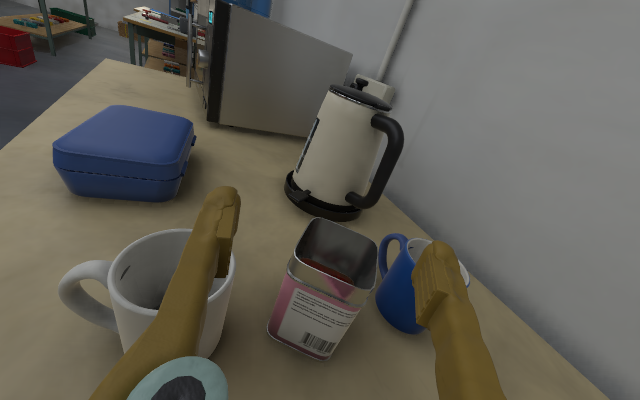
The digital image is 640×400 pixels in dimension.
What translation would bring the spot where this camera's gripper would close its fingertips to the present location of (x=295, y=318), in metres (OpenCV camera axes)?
(-0.028, 0.089, 0.085)

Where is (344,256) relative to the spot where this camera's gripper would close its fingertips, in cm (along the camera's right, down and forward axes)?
(2.1, 4.3, 13.2)

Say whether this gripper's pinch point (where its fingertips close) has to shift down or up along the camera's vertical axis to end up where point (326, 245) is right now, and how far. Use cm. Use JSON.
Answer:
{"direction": "down", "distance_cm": 3.1}

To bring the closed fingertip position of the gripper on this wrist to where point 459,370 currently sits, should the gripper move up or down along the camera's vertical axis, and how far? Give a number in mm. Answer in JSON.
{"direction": "down", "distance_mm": 31}

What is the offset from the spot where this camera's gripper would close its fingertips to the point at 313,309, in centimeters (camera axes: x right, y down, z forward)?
(-1.2, 7.6, 7.4)

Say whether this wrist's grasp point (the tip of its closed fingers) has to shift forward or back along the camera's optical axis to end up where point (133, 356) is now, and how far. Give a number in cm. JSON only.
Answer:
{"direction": "back", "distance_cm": 8.3}

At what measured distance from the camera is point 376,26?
70.9 cm

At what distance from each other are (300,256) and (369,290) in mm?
106

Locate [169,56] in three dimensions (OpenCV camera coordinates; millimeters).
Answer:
(-2773, -2644, 4406)

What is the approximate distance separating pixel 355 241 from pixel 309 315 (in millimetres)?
86

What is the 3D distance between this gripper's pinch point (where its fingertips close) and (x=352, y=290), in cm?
7.6

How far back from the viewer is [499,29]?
1.457 feet

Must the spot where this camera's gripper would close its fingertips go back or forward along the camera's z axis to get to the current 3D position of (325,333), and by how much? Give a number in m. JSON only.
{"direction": "forward", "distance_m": 0.084}

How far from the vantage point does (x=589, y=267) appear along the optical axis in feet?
1.145

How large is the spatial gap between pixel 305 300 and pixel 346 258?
0.077 m

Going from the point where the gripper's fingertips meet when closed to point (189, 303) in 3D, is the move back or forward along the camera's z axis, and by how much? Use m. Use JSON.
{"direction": "back", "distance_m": 0.069}

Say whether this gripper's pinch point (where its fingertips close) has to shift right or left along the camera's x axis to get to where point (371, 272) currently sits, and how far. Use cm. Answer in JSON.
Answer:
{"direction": "right", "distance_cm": 4.2}

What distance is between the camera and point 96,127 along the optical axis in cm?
33.7

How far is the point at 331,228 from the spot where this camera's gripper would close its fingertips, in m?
0.121

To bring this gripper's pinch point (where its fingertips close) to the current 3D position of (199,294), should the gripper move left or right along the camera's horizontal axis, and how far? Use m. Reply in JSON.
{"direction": "left", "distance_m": 0.041}
